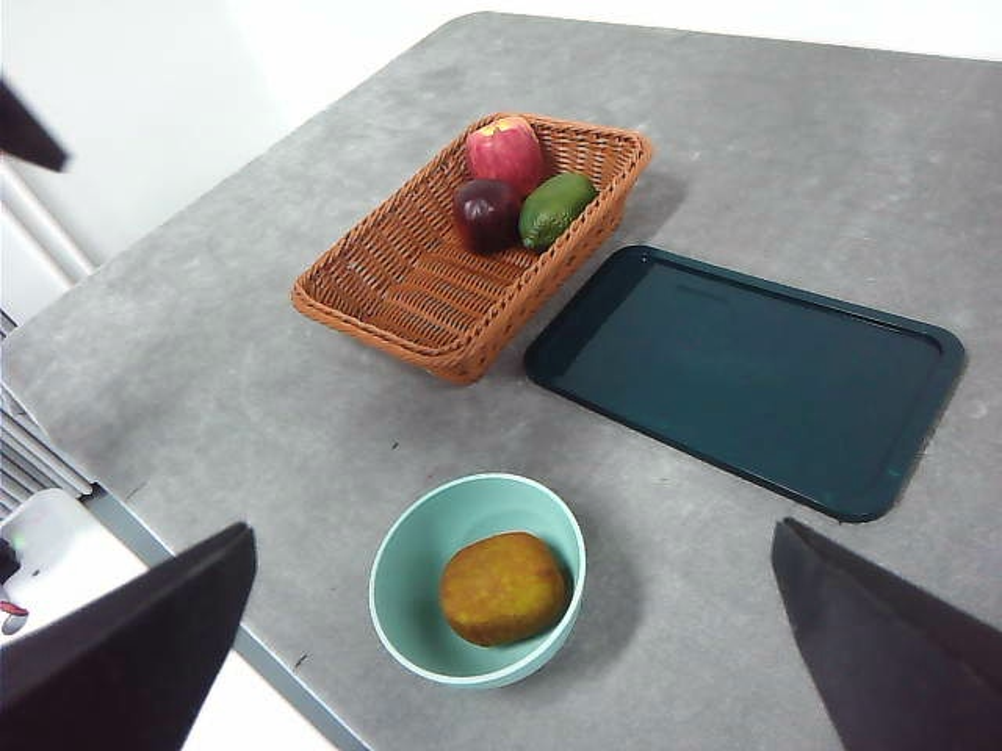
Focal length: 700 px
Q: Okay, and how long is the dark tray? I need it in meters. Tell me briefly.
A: Taking its longest dimension, the dark tray measures about 0.269 metres.
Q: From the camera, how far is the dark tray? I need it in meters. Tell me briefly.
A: In camera coordinates, the dark tray has a depth of 0.484 metres.
